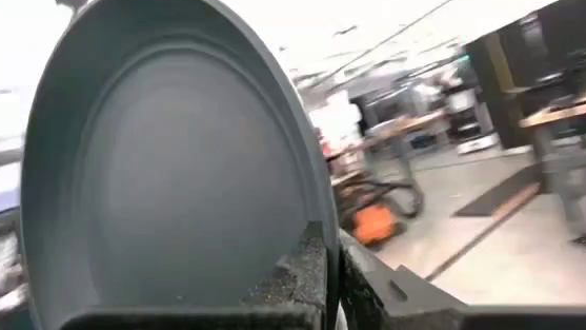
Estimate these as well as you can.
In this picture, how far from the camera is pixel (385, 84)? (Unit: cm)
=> 441 centimetres.
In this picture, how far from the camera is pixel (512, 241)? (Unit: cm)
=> 218 centimetres.
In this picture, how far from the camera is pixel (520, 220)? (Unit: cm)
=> 243 centimetres.
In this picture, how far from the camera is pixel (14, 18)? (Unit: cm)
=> 283 centimetres.
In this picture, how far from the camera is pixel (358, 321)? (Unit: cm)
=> 7 centimetres.
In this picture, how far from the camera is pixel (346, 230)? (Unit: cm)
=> 308 centimetres.
